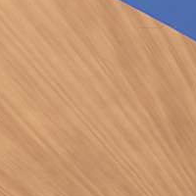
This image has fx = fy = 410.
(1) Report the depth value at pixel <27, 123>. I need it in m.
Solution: About 0.344 m.
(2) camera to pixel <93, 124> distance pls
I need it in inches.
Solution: Close to 13.6 in.
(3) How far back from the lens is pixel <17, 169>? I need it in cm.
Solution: 38.9 cm, roughly.
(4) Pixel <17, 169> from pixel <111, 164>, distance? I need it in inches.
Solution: That's roughly 3.6 in.
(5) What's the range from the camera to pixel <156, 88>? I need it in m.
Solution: The camera is 0.317 m from pixel <156, 88>.
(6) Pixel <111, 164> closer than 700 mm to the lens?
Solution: Yes.
